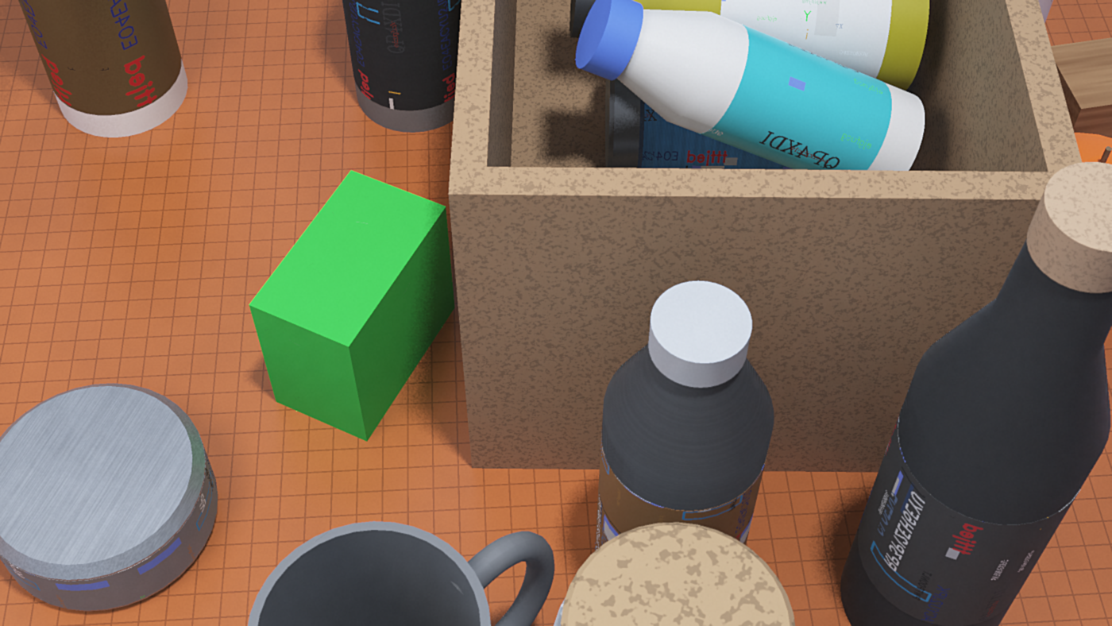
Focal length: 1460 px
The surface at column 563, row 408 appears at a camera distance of 555 millimeters.
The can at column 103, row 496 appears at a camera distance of 545 millimeters.
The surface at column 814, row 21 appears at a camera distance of 567 millimeters.
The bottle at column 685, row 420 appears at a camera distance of 446 millimeters.
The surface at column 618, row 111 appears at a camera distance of 625 millimeters.
